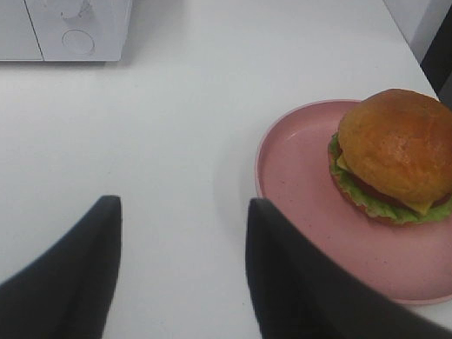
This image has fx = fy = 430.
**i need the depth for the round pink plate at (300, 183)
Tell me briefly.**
The distance from the camera to the round pink plate at (300, 183) is 40.9 centimeters.

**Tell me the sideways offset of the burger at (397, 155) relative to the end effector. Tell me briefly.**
The off-center distance of the burger at (397, 155) from the gripper centerline is 16.6 centimeters right.

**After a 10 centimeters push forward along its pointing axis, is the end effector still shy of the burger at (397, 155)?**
Yes

